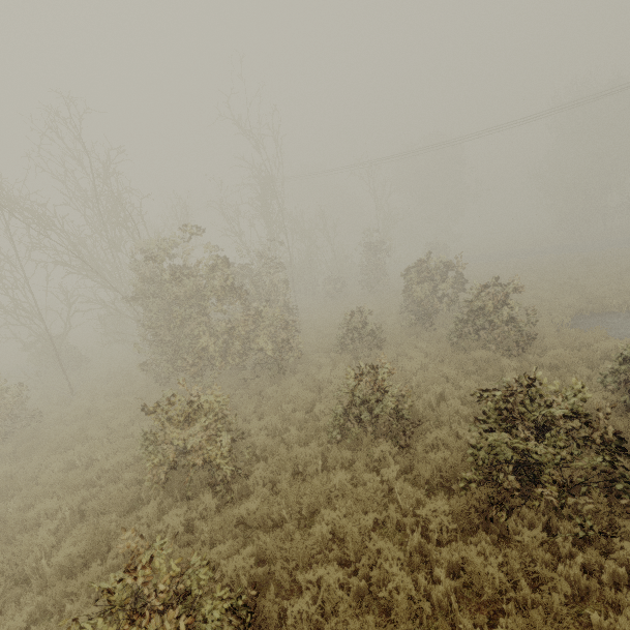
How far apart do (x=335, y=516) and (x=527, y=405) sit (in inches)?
154

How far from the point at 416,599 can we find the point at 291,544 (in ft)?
7.04

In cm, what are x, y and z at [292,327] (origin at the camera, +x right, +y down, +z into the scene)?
(-94, 51, 1360)

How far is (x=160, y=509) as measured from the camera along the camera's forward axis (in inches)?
293

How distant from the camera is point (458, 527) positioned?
5888 mm

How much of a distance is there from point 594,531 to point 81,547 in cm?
891

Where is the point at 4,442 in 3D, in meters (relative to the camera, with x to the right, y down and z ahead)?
(-11.21, 4.59, 11.92)

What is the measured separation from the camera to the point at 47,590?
606 centimetres

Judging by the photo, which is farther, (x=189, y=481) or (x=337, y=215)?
(x=337, y=215)

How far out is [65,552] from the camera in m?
6.27

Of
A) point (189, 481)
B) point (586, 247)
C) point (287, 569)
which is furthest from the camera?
point (586, 247)

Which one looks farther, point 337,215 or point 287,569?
point 337,215

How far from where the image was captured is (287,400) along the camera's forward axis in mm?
11213

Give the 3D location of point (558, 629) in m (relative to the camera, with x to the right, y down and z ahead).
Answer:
(3.15, 4.08, 4.33)

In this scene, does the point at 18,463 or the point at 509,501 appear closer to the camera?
the point at 509,501

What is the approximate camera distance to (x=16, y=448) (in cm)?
1151

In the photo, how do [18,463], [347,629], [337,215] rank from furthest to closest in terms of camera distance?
[337,215] → [18,463] → [347,629]

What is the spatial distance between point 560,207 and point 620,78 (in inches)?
516

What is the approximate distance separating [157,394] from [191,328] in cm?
319

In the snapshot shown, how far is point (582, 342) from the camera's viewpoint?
38.5 ft

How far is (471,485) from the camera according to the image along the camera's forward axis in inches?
236

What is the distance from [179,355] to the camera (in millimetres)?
13362
